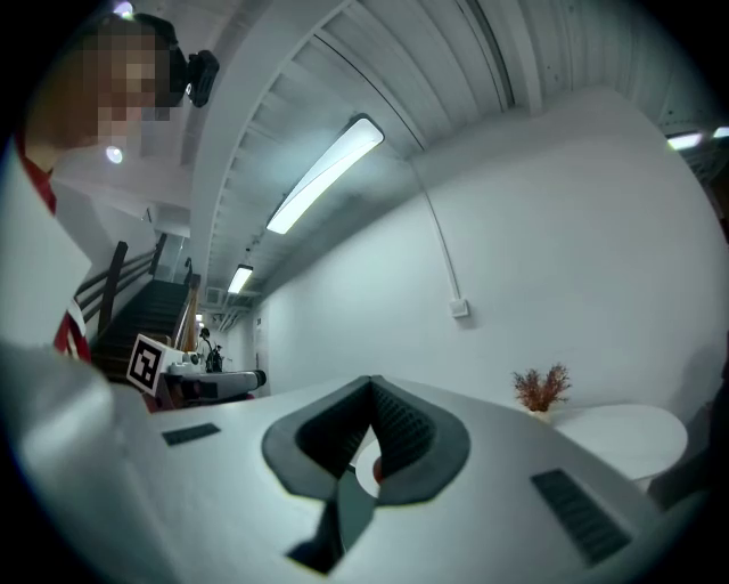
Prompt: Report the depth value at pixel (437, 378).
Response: Roughly 88.1 cm.

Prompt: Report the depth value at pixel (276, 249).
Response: Roughly 239.0 cm.

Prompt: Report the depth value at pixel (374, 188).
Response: Roughly 151.9 cm.

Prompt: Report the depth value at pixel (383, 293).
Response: Roughly 124.8 cm.

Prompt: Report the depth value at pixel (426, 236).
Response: Roughly 108.3 cm.

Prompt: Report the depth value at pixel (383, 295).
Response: Roughly 124.5 cm.

